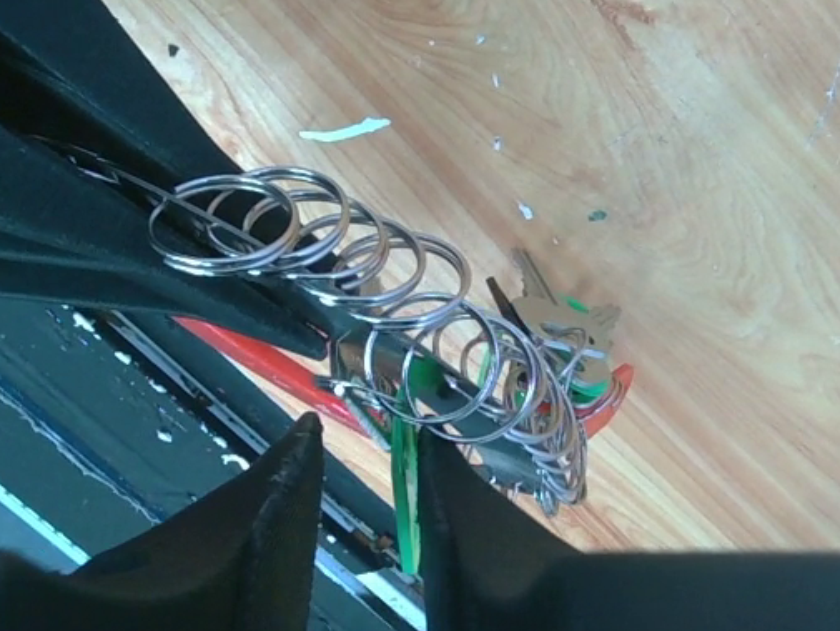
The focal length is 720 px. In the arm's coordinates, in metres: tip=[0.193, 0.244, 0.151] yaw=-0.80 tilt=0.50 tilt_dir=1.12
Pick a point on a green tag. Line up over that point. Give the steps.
Green tag: pixel (401, 432)
Where the gripper would land: (448, 246)
Gap right in the picture ≈ 0.010 m (as if seen from straight overhead; perspective puts the point's pixel left of the landing spot)
Gap up in the picture ≈ 0.009 m (as if seen from straight overhead; perspective puts the point's pixel below the landing spot)
Picture right, in the arm's axes = (cos(yaw), sin(yaw)) = (cos(-0.80), sin(-0.80)) = (0.697, -0.717)
Picture up, in the arm's axes = (-sin(yaw), cos(yaw)) = (0.717, 0.697)
Move = gap right · picture right + gap up · picture up = 0.010 · (0.697, -0.717) + 0.009 · (0.717, 0.697) = (0.013, -0.001) m
Goal = tip + move = (0.193, 0.244) + (0.013, -0.001) = (0.206, 0.243) m
Distance to move = √(0.013² + (-0.001)²) = 0.013 m
Lined up already (within 0.02 m)? 0.013 < 0.02, so yes
